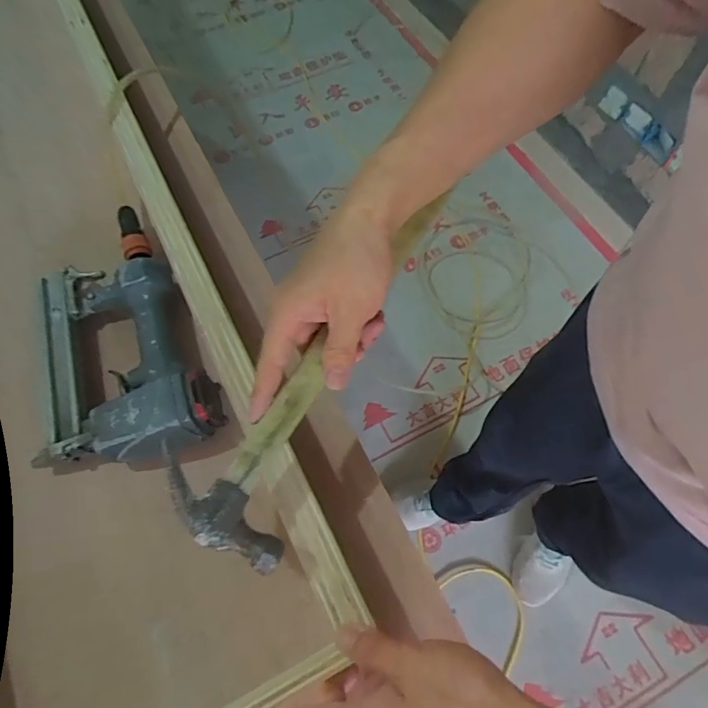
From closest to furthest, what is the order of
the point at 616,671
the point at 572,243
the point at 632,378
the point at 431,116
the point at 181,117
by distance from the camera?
the point at 431,116
the point at 632,378
the point at 181,117
the point at 616,671
the point at 572,243

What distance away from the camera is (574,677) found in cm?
102.1

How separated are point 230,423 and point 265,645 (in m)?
0.190

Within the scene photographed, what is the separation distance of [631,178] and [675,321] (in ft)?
4.108

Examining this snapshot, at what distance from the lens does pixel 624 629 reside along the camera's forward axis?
1.058 meters

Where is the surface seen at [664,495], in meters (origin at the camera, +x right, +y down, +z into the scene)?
(0.261, 0.119, 0.421)

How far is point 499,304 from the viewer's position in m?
1.374

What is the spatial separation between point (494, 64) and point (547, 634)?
3.618 feet

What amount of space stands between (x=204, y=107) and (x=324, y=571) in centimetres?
161.1

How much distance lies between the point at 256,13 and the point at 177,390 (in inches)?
73.72

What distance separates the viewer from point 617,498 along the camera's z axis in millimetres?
508

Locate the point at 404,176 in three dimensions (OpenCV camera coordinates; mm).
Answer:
(34, -119, 334)

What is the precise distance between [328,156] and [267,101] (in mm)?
272

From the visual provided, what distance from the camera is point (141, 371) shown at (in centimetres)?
47.1

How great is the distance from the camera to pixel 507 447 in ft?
2.509

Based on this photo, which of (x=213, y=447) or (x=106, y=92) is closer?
(x=213, y=447)

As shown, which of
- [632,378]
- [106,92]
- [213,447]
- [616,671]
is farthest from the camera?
[616,671]

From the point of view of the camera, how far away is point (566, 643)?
1.045 metres

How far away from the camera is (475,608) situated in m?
1.067

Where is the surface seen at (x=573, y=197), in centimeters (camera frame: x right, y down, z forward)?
(59.6, -42.6, 136.2)

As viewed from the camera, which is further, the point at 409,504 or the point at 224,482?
the point at 409,504

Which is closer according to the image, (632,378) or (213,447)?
(632,378)

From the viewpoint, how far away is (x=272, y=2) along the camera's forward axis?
1.814 meters
